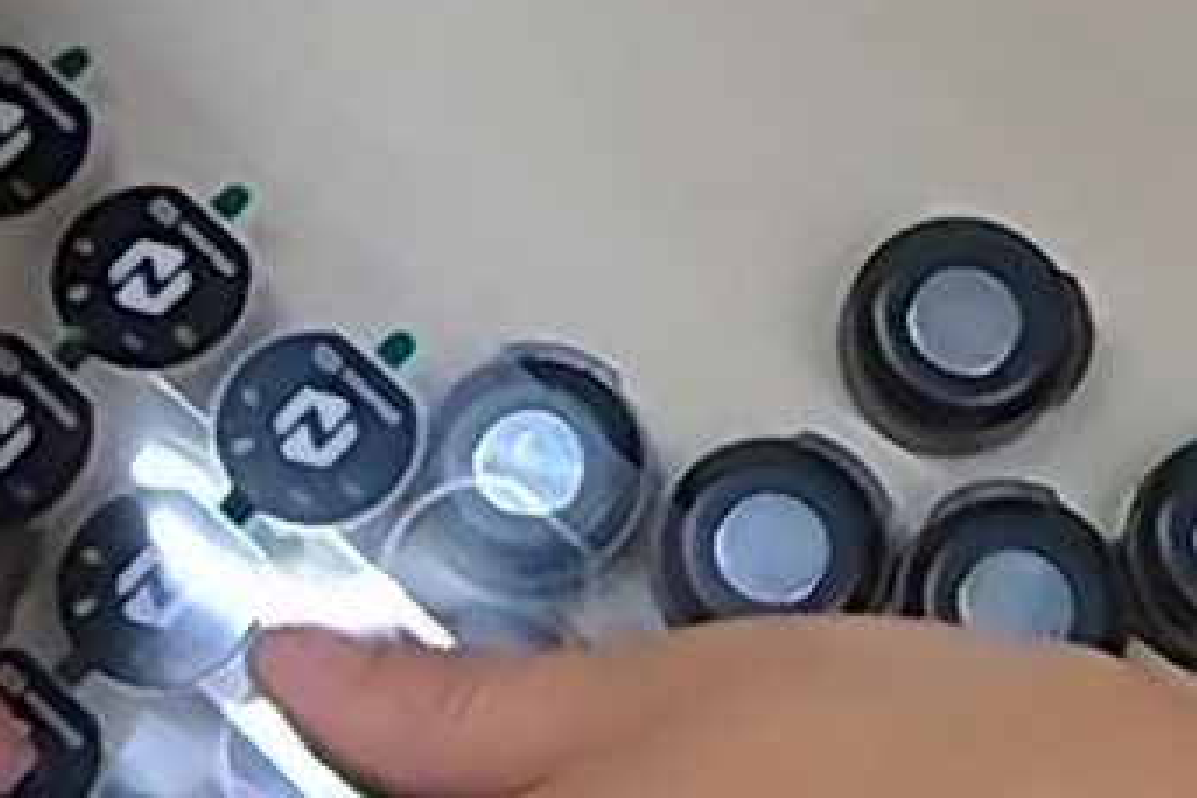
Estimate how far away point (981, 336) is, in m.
0.259
